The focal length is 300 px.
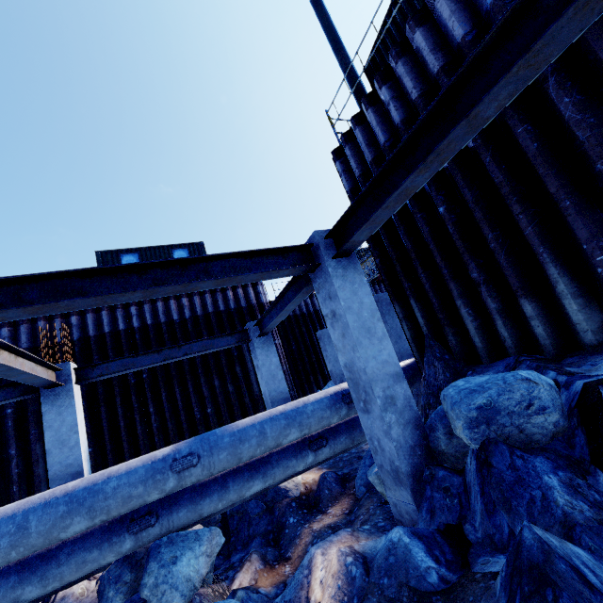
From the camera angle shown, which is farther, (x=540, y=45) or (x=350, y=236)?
(x=350, y=236)

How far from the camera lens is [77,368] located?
24.1 feet

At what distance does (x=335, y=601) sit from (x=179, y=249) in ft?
63.3

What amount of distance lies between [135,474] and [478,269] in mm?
6288

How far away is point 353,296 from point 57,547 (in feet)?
18.6

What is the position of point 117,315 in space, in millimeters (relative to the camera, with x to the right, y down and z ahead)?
(-7389, 548, 12094)

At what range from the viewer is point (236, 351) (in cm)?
1343

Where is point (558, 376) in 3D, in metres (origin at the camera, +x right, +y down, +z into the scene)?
(2.88, 0.84, 3.38)

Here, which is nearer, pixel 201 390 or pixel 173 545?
pixel 173 545

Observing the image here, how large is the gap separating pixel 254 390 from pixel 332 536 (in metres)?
9.20

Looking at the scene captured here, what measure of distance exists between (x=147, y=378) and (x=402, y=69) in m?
12.3

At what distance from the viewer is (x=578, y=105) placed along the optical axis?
3.62 meters

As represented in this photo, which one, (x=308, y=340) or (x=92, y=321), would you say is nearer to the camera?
(x=92, y=321)

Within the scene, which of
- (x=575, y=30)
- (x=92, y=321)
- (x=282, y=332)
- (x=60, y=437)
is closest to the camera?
(x=575, y=30)

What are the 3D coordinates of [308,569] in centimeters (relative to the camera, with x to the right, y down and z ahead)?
(9, 339, 382)

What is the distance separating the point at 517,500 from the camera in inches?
104

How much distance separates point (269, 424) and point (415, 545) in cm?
304

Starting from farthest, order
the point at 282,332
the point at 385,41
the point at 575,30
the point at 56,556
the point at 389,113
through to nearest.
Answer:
the point at 282,332, the point at 385,41, the point at 389,113, the point at 56,556, the point at 575,30

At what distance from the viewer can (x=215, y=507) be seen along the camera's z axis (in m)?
5.23

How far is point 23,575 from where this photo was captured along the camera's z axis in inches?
162

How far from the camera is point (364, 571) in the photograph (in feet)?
9.57

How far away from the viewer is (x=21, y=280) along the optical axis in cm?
328

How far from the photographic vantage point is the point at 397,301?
22.4 feet
